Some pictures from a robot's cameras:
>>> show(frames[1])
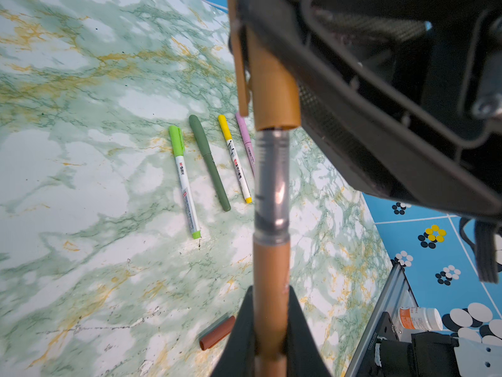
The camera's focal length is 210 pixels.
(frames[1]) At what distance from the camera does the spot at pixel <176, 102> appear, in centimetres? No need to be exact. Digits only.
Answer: 31
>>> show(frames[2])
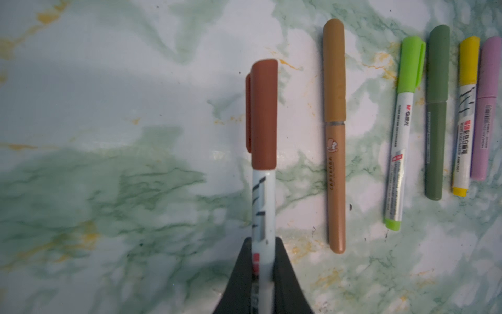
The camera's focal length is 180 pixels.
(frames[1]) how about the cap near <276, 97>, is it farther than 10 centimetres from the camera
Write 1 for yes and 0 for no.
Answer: 0
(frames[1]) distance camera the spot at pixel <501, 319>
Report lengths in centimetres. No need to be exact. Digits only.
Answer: 50
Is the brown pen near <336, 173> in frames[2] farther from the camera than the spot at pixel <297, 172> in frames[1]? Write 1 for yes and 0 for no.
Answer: 0
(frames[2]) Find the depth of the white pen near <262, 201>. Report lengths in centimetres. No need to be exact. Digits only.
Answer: 7
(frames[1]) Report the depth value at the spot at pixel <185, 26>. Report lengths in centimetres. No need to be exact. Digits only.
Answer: 36
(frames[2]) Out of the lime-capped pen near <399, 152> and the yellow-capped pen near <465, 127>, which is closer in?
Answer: lime-capped pen
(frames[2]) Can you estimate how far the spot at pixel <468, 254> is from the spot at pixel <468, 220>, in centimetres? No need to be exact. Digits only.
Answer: 4
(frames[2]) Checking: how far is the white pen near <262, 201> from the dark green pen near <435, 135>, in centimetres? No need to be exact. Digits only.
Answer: 17
